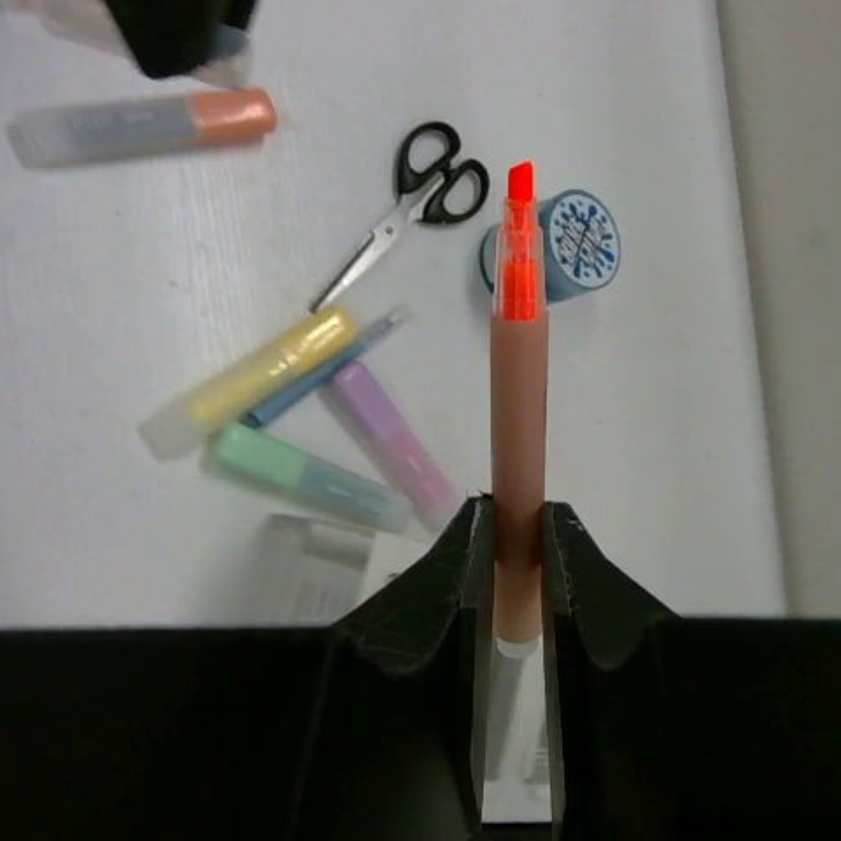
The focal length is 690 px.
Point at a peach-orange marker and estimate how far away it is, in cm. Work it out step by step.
Position in the image: (63, 135)
Endpoints: (139, 100), (146, 154)
Span in the image = √((146 − 139)² + (154 − 100)²) = 54 px
Physical span ≈ 2.5 cm
Distance from the camera = focal length × physical span / span in the image = 690 × 2.5 / 54 = 31.9 cm
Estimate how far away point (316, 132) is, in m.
0.40
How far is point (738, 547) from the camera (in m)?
0.61
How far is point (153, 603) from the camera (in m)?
0.33
